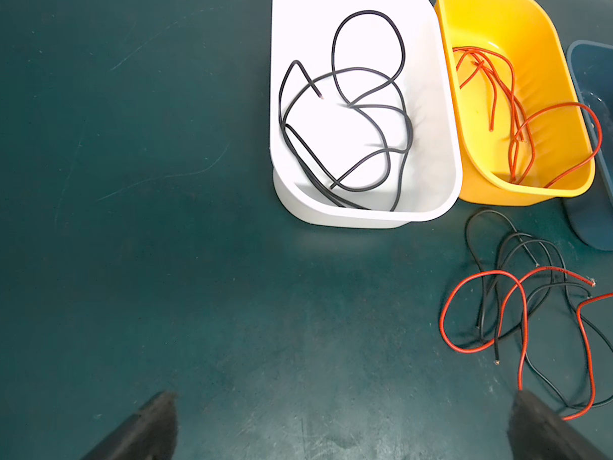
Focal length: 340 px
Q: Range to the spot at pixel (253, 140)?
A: Around 31.3 centimeters
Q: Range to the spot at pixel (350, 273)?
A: Around 29.9 centimeters
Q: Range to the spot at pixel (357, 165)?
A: Around 32.3 centimeters
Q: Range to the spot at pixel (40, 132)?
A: Around 27.8 centimeters
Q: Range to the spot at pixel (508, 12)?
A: Around 38.1 centimeters
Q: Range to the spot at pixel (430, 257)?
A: Around 32.1 centimeters
